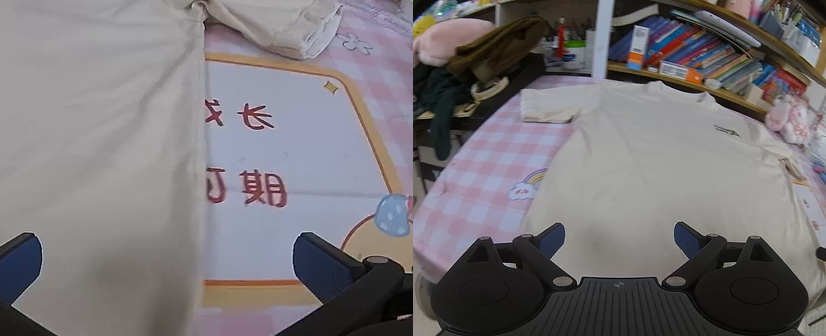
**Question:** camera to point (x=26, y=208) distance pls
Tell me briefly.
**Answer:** Close to 19 centimetres.

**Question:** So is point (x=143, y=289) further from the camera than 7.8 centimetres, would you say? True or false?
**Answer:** True

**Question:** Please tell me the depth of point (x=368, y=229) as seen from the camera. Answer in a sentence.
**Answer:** Its depth is about 23 centimetres.

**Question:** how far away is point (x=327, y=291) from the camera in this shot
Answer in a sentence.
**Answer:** It's about 11 centimetres away.

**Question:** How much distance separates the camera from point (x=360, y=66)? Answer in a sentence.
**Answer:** That's 35 centimetres.

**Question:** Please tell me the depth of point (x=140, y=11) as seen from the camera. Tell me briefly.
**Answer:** 33 centimetres.

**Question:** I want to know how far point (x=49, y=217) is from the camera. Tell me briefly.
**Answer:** About 19 centimetres.

